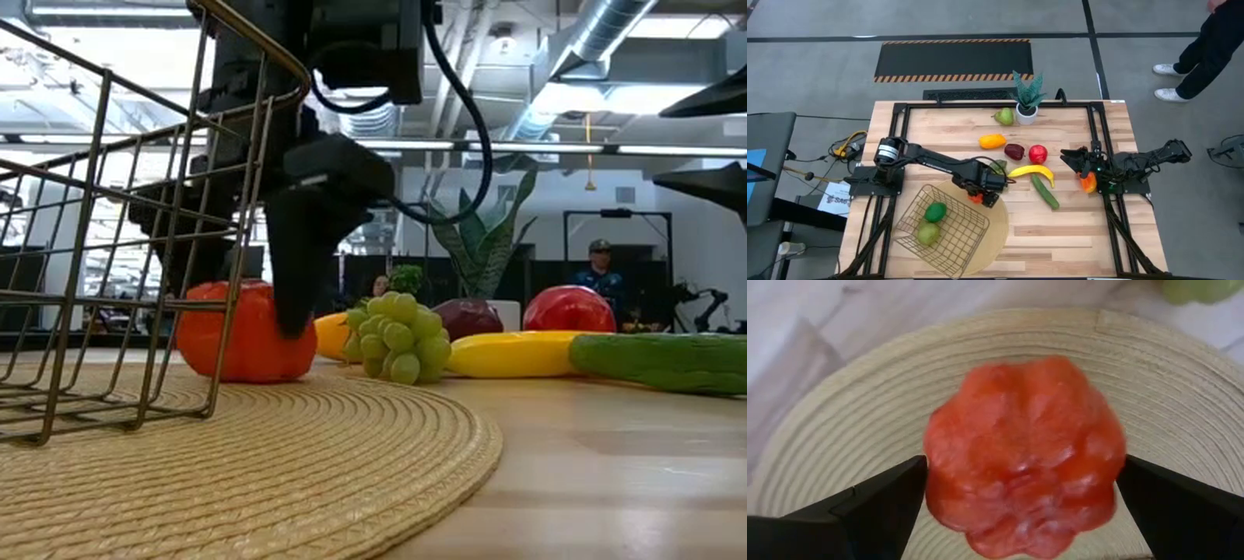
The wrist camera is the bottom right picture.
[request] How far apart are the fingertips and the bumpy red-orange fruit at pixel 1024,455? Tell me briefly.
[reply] Close to 3 centimeters.
